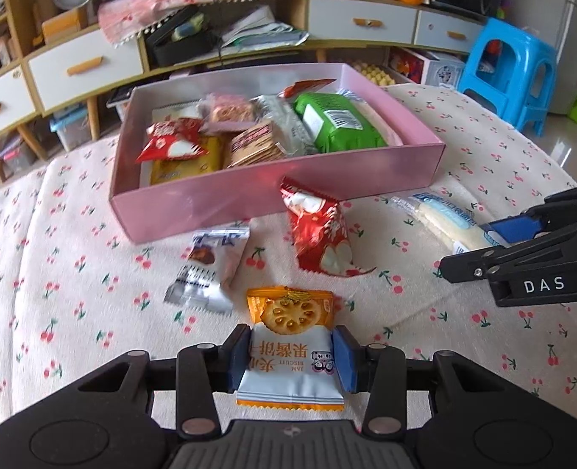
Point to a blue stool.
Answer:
(510,70)

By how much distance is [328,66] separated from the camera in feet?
1.12

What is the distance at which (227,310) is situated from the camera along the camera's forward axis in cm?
17.2

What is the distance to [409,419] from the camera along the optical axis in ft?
0.43

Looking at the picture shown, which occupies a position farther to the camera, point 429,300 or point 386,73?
point 386,73

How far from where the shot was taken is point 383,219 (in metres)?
0.23

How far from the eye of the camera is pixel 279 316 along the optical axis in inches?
5.93

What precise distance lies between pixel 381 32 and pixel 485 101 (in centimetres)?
55.1

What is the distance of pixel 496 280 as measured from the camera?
0.391 feet

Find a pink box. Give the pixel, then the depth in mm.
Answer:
(276, 193), 211 mm

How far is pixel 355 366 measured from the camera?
0.10 m

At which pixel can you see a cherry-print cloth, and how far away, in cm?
(60, 294), 17.6 cm

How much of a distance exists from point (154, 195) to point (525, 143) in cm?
42.8

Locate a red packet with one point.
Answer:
(320, 236)

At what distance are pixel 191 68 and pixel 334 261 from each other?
0.99 meters

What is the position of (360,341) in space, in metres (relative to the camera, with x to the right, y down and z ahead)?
(0.040, 0.058, 0.164)

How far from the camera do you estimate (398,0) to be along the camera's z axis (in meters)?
0.93

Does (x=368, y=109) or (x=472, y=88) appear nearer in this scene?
(x=368, y=109)

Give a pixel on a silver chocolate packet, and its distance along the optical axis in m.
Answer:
[208,264], 0.175 m

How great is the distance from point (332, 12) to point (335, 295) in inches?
42.32

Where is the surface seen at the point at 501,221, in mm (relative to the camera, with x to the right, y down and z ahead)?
(157, -12, 194)

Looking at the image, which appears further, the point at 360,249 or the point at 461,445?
the point at 360,249
